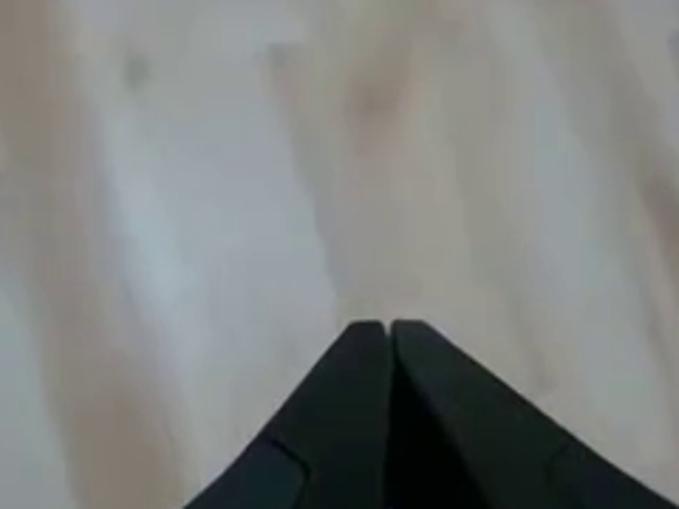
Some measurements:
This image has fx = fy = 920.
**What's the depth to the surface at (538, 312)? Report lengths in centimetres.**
38.1 cm.

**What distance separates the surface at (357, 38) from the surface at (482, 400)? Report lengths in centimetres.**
31.9 cm.

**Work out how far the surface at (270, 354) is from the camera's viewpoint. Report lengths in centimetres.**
33.5 cm.

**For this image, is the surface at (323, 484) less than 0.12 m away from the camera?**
Yes.

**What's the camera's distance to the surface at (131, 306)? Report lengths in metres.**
0.322 m.

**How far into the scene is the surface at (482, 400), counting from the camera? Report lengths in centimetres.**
8.3 cm.

